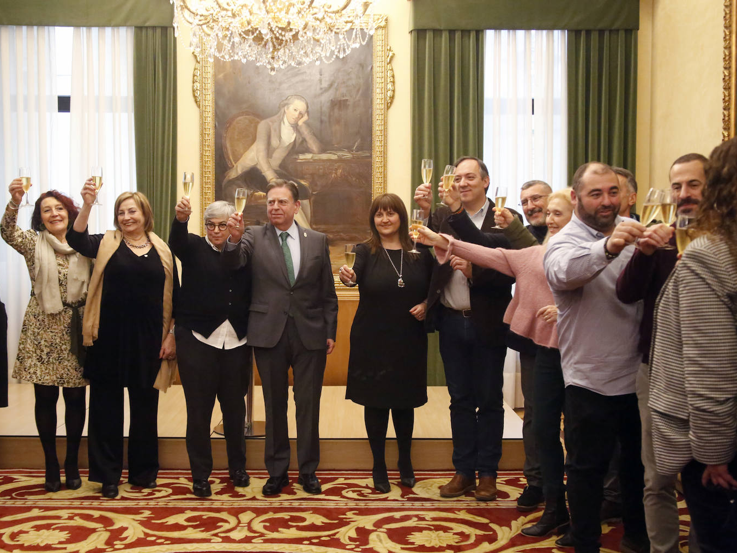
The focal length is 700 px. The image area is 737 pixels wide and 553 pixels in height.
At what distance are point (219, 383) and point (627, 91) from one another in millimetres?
4940

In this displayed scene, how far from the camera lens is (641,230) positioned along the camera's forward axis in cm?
219

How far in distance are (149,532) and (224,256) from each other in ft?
4.57

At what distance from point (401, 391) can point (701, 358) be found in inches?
83.0

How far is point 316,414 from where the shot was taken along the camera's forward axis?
3.90 metres

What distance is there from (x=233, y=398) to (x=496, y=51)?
4442mm

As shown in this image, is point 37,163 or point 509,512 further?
point 37,163

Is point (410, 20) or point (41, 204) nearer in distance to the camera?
point (41, 204)

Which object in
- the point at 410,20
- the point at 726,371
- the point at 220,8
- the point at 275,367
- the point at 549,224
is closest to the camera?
the point at 726,371

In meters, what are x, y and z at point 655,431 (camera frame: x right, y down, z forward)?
(0.81, 0.44, 1.96)

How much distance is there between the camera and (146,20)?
21.5 feet

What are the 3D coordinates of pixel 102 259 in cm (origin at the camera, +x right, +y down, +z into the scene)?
(-142, -9, 372)

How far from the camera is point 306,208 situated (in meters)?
6.68

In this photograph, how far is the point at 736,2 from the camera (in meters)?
5.01

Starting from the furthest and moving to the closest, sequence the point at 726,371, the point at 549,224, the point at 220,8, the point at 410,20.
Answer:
the point at 410,20, the point at 220,8, the point at 549,224, the point at 726,371

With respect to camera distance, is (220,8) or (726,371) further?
(220,8)

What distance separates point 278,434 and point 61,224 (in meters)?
1.67

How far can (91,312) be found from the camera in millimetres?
3747

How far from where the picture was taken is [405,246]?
385 centimetres

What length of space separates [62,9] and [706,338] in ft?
21.7

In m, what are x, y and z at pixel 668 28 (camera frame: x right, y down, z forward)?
(2.69, -2.22, 6.23)

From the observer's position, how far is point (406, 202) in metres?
6.75

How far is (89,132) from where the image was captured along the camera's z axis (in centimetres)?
666
